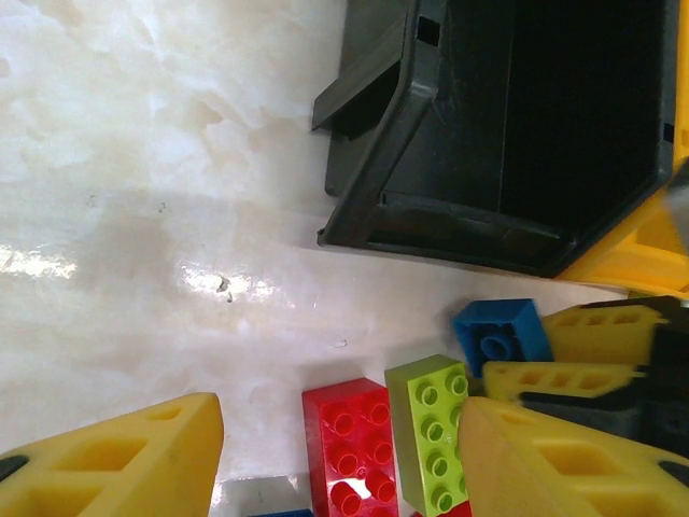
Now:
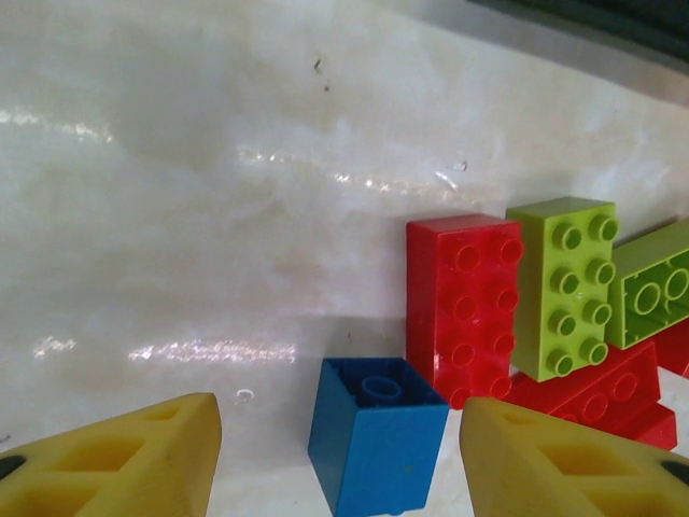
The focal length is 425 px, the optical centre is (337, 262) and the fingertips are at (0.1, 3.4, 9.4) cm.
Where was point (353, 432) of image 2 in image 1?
out of view
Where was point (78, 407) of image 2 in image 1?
out of view
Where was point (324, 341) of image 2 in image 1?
[238, 502]
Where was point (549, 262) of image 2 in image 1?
[417, 415]
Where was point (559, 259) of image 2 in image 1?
[424, 412]
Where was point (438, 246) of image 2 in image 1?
[321, 414]
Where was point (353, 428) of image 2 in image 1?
out of view
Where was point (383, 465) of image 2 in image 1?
out of view
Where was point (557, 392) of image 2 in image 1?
out of view
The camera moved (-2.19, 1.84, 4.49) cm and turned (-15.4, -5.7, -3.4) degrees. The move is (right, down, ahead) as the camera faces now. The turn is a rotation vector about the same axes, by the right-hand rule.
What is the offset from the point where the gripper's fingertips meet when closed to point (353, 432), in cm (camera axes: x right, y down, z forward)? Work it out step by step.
In image 1: out of view, so can't triangulate
Depth by eye ~ 12.0 cm
Right of the camera = (x - centre x) * depth / focal length = (353 - 337) * 12.0 / 425 = 0.5 cm
Down from the camera = (y - centre y) * depth / focal length = (432 - 262) * 12.0 / 425 = 4.8 cm
From the fingertips = (right, down, depth) - fingertips = (0.5, 4.8, 12.0) - (0.1, 3.4, 9.4) = (0.4, 1.4, 2.6) cm
Is that point where the fingertips would close? no
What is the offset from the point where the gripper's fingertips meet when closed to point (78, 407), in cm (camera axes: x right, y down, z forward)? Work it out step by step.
In image 1: out of view, so can't triangulate
Depth by eye ~ 12.3 cm
Right of the camera = (x - centre x) * depth / focal length = (78 - 337) * 12.3 / 425 = -7.5 cm
Down from the camera = (y - centre y) * depth / focal length = (407 - 262) * 12.3 / 425 = 4.2 cm
From the fingertips = (right, down, depth) - fingertips = (-7.5, 4.2, 12.3) - (0.1, 3.4, 9.4) = (-7.6, 0.8, 2.9) cm
Is that point where the fingertips would close? no
